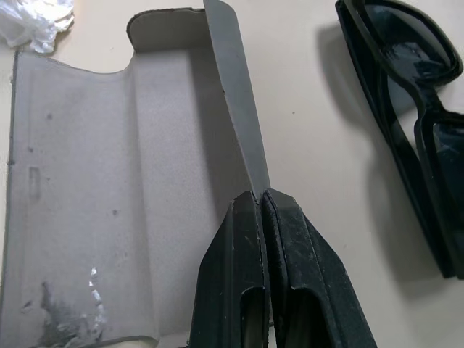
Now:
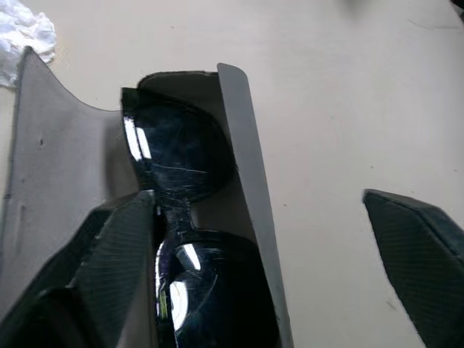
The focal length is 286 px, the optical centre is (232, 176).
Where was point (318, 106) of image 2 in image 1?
[320, 12]
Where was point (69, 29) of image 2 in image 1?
out of view
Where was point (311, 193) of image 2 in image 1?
[315, 96]
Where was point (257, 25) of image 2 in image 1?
out of view
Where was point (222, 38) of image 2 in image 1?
out of view
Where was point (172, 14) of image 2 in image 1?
out of view
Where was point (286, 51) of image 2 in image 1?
out of view
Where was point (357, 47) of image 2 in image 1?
out of view
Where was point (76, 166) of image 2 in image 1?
[101, 104]
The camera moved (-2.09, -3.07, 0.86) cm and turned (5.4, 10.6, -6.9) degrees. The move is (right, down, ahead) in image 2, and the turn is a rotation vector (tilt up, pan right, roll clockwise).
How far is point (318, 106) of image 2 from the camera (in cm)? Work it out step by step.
Match in image 1: (320, 12)
Lens distortion: small
Without the rotation = (320, 12) rotated by (-5.4, -10.6, 6.9) degrees = (278, 60)
Shift in y = 60 − 106 = -46 px
Pixels from centre = 60 − 176 = -116 px
Depth = (focal length × move down − pixels from centre × move ahead) ÷ shift = (286 × (-3.07) − (-116) × 0.86) ÷ (-46) = (-878.02 − (-99.76)) ÷ (-46) = -778.26 ÷ (-46) = 16.9 cm
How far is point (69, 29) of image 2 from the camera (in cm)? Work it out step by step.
Match in image 1: out of view, so can't triangulate
Depth by eye ≈ 17.5 cm
